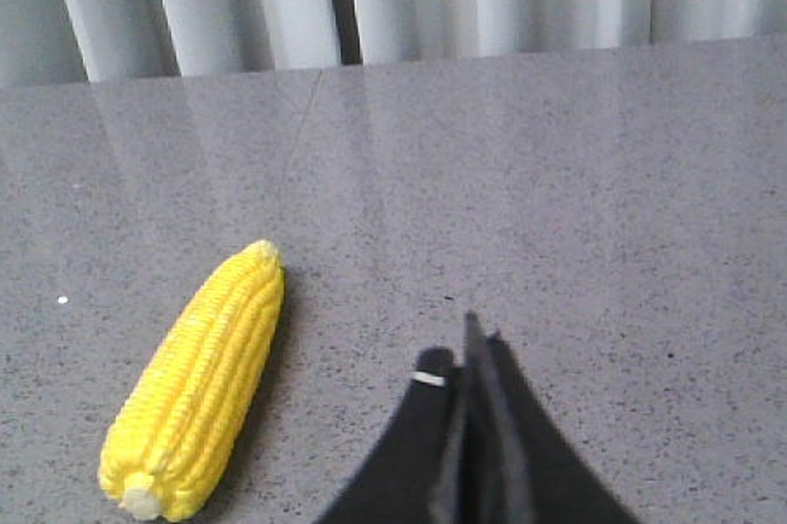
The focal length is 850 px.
Along the gripper's pointing direction, the corn at pixel (x=201, y=379) lies ahead of the fingertips by 22 centimetres.
The corn at pixel (x=201, y=379) lies to the gripper's left.
